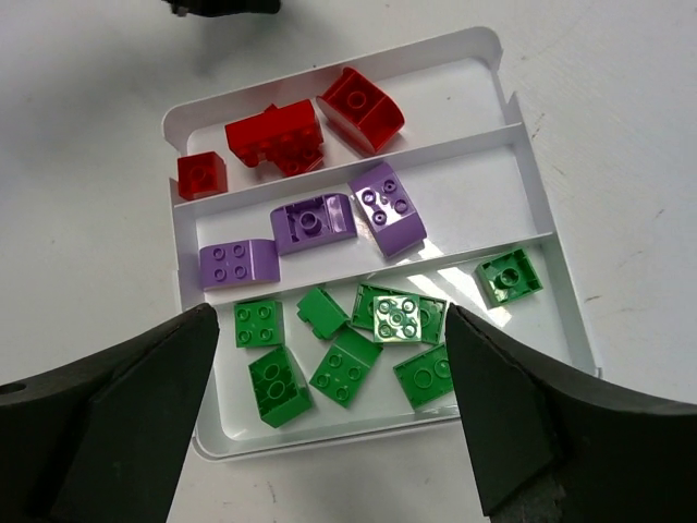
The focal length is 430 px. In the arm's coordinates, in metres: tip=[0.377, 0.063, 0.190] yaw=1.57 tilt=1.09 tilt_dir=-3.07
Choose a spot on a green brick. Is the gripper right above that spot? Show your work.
Green brick: at (257, 318)
Going straight down, the gripper lands at: (369, 334)
Error right in the image ~ -0.081 m
Error up in the image ~ 0.011 m
Image right, in the arm's axes = (cos(yaw), sin(yaw)) = (cos(1.57), sin(1.57)) = (0.001, 1.000)
Image up, in the arm's axes = (-sin(yaw), cos(yaw)) = (-1.000, 0.001)
Move = error right * image right + error up * image up = -0.081 * (0.001, 1.000) + 0.011 * (-1.000, 0.001) = (-0.011, -0.081) m
Target = tip + move = (0.377, 0.063) + (-0.011, -0.081) = (0.366, -0.018) m
Distance to move = sqrt((-0.011)**2 + (-0.081)**2) = 0.082 m
Lined up (within 0.02 m)? 0.082 >= 0.02, so no
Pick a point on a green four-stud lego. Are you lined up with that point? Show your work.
Green four-stud lego: at (346, 364)
Going straight down, the gripper lands at: (369, 334)
Error right in the image ~ -0.015 m
Error up in the image ~ -0.021 m
Image right, in the arm's axes = (cos(yaw), sin(yaw)) = (cos(1.57), sin(1.57)) = (0.001, 1.000)
Image up, in the arm's axes = (-sin(yaw), cos(yaw)) = (-1.000, 0.001)
Move = error right * image right + error up * image up = -0.015 * (0.001, 1.000) + (-0.021) * (-1.000, 0.001) = (0.021, -0.015) m
Target = tip + move = (0.377, 0.063) + (0.021, -0.015) = (0.398, 0.048) m
Distance to move = sqrt(0.021**2 + (-0.015)**2) = 0.026 m
Lined up (within 0.02 m)? 0.026 >= 0.02, so no
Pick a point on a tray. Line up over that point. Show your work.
Tray: at (461, 157)
Going straight down, the gripper lands at: (369, 334)
Error right in the image ~ 0.071 m
Error up in the image ~ 0.134 m
Image right, in the arm's axes = (cos(yaw), sin(yaw)) = (cos(1.57), sin(1.57)) = (0.001, 1.000)
Image up, in the arm's axes = (-sin(yaw), cos(yaw)) = (-1.000, 0.001)
Move = error right * image right + error up * image up = 0.071 * (0.001, 1.000) + 0.134 * (-1.000, 0.001) = (-0.134, 0.071) m
Target = tip + move = (0.377, 0.063) + (-0.134, 0.071) = (0.243, 0.134) m
Distance to move = sqrt((-0.134)**2 + 0.071**2) = 0.152 m
Lined up before the move (within 0.02 m)? 0.152 >= 0.02, so no
